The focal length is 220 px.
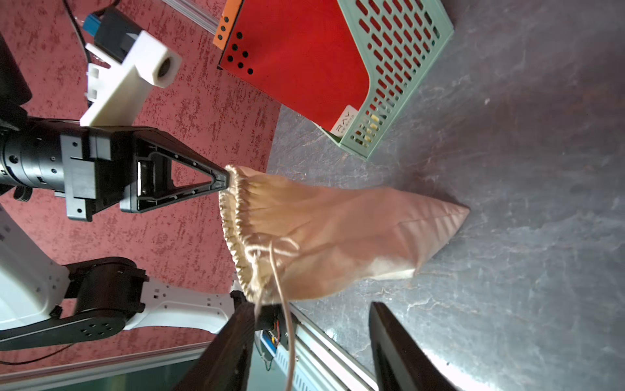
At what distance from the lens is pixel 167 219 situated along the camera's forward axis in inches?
27.43

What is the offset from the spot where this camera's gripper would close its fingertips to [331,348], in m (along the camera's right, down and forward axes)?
(0.044, 0.240, 0.339)

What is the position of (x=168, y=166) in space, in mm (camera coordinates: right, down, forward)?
(-133, -22, 207)

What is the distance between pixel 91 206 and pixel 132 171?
0.04 meters

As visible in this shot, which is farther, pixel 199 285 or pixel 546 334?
pixel 199 285

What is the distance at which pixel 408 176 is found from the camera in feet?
1.28

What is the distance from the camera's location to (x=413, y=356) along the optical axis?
6.8cm

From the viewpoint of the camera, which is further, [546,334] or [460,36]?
[460,36]

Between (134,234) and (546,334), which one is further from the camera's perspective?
(134,234)

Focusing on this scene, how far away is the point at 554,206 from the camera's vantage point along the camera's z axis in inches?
9.78

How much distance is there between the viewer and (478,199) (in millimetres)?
304

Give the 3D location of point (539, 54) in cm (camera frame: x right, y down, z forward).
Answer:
(30.3, -16.7, 28.7)

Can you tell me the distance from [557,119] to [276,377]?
68.5 centimetres

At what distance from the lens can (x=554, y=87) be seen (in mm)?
269

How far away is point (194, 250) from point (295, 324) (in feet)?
1.44

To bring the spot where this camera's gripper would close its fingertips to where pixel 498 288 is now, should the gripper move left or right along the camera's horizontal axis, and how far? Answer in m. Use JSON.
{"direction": "right", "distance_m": 0.233}

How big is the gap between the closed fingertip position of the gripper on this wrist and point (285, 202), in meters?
0.12

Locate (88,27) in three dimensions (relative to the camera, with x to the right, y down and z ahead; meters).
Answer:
(-0.168, -0.116, 0.166)

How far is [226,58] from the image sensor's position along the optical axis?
0.30 meters

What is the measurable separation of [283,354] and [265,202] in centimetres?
48.5

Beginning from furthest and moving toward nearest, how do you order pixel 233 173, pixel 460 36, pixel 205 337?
pixel 205 337 > pixel 460 36 > pixel 233 173

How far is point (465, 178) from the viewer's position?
12.67 inches

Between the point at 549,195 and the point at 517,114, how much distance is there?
0.353 feet

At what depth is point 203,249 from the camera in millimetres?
769

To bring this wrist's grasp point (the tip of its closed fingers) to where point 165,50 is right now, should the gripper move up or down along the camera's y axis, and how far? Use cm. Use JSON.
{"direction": "up", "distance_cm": 15.3}

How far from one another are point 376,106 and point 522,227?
268 millimetres

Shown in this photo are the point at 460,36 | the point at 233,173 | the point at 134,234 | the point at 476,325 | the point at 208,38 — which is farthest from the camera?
the point at 208,38
